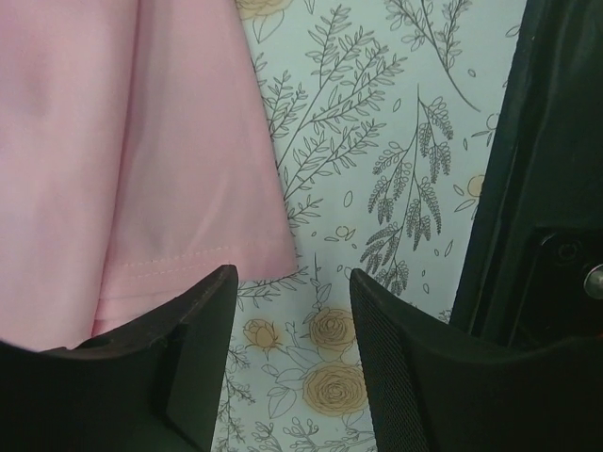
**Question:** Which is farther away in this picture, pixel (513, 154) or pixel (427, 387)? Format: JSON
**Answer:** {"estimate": "pixel (513, 154)"}

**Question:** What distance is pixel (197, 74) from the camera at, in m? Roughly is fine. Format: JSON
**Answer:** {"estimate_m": 0.16}

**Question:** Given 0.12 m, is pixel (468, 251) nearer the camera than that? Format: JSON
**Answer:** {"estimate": false}

